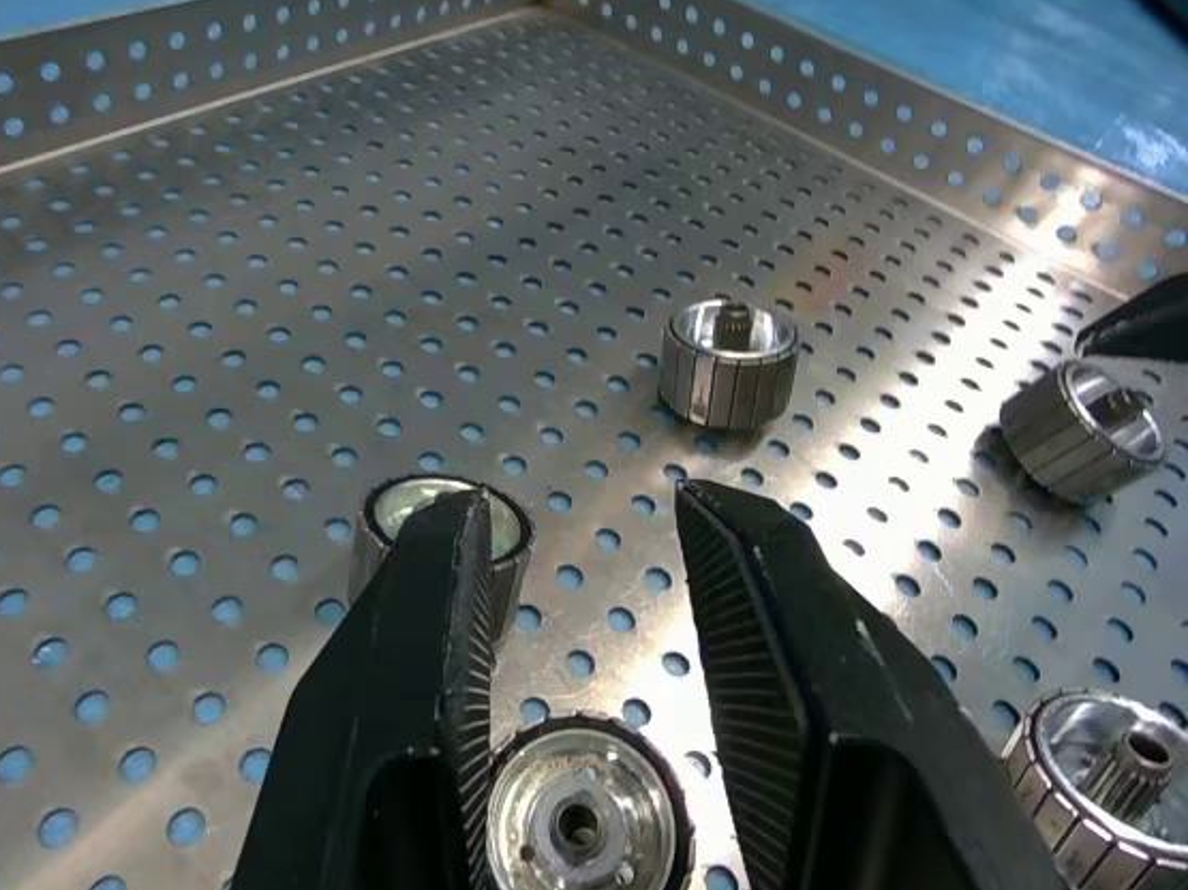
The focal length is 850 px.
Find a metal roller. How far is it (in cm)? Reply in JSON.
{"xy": [728, 354], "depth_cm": 22.3}
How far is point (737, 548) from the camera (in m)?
0.08
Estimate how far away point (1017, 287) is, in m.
0.31
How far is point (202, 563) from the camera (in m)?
0.18
